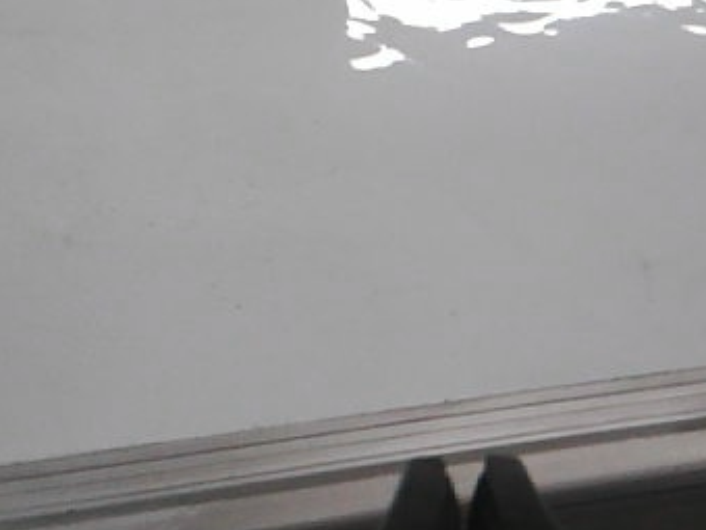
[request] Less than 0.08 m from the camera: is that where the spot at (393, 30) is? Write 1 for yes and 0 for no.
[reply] 0
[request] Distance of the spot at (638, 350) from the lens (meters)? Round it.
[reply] 0.18 m
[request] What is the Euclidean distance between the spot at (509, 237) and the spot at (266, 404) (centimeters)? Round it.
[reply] 5 cm
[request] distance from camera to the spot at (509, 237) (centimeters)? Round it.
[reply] 19 cm
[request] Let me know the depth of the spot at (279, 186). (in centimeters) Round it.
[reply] 19 cm
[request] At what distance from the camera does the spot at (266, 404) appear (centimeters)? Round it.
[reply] 19 cm
